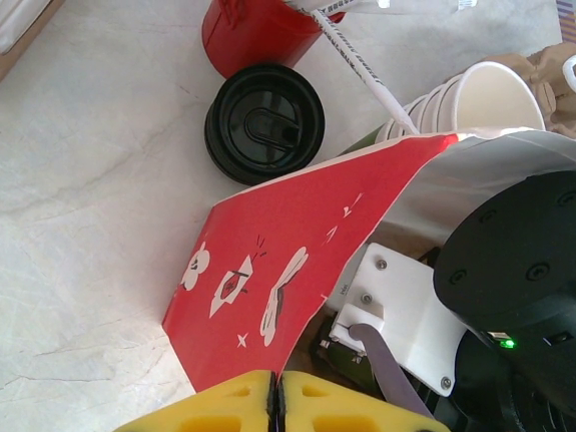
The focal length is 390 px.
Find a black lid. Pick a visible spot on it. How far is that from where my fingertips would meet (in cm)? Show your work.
Where the fingertips would meet: at (276, 390), depth ≈ 9.3 cm
Black lid: at (265, 119), depth ≈ 32.4 cm
Ahead = object depth - fingertip depth = 32.4 - 9.3 = 23.1 cm
Right of the fingertips ≈ -0.6 cm
Down from the fingertips ≈ -13.6 cm
Straight-line distance = √(ahead² + right² + down²) = √(23.1² + (-0.6)² + (-13.6)²) = 26.8 cm
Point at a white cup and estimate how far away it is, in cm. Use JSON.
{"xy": [491, 95], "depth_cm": 26.6}
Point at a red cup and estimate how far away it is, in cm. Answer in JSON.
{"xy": [245, 32], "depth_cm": 29.5}
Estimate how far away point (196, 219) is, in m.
0.34
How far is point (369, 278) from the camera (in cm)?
20.3
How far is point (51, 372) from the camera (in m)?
0.28
